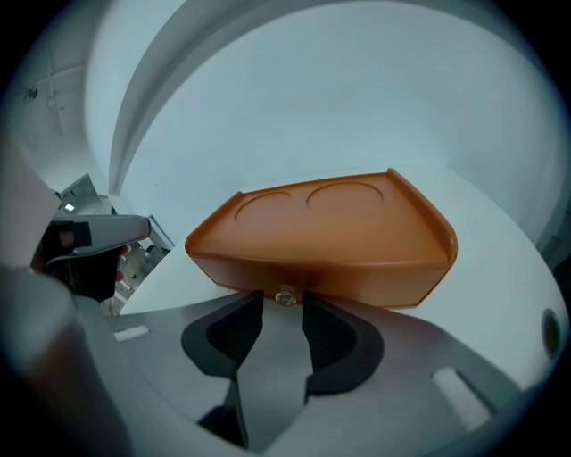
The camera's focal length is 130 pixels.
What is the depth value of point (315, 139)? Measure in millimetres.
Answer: approximately 389mm
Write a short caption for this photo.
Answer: Gripper in front of an orange-brown holder
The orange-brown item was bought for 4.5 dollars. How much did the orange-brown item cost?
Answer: 4.5 dollars
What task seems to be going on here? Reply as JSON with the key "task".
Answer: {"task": "using a gripper to handle a small shiny object"}
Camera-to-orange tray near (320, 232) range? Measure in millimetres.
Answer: approximately 109mm
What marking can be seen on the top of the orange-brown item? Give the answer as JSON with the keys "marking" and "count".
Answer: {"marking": "rounded outline", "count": 2}
